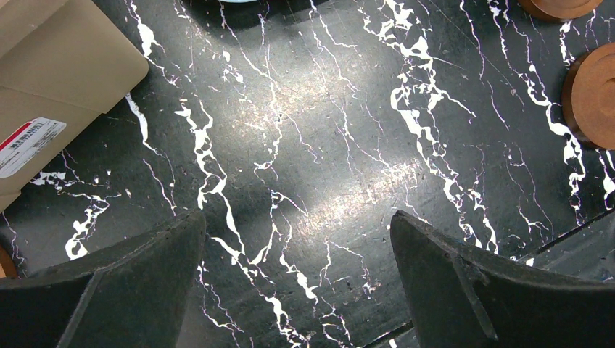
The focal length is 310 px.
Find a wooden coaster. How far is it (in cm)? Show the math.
Position in the image: (588, 92)
Endpoints: (588, 53), (588, 145)
Size in the image = 145 − 53 = 92 px
Real size ≈ 9.3 cm
Distance from the camera = focal length × real size / size in the image = 310 × 9.3 / 92 = 31.3 cm
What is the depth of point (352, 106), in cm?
29.4
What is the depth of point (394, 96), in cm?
29.9
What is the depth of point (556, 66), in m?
0.320
